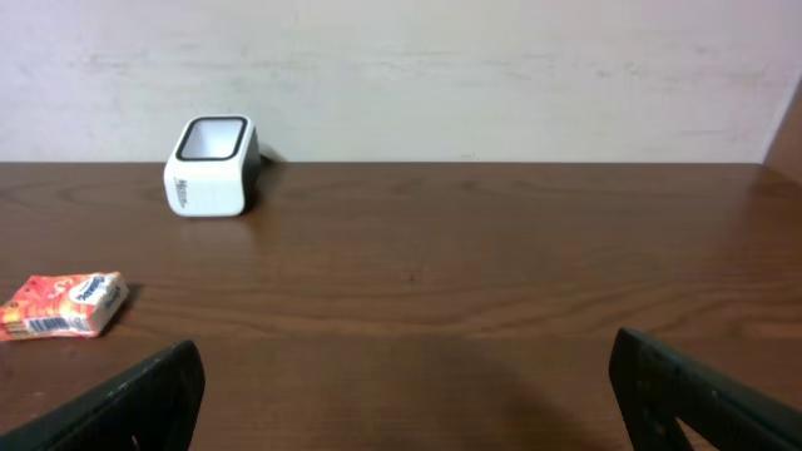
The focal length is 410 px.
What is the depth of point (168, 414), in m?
0.085
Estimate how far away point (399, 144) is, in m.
0.583
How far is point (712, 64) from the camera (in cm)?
51.9
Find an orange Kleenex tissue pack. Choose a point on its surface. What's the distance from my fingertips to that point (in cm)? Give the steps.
Where the fingertips would meet: at (396, 373), depth ~ 9.5 cm
Orange Kleenex tissue pack: at (63, 306), depth ~ 30.7 cm
Ahead = object depth - fingertip depth = 30.7 - 9.5 = 21.2 cm
Right of the fingertips ~ -25.5 cm
Down from the fingertips ~ 2.8 cm
Straight-line distance = sqrt(ahead**2 + right**2 + down**2) = sqrt(21.2**2 + (-25.5)**2 + 2.8**2) = 33.3 cm
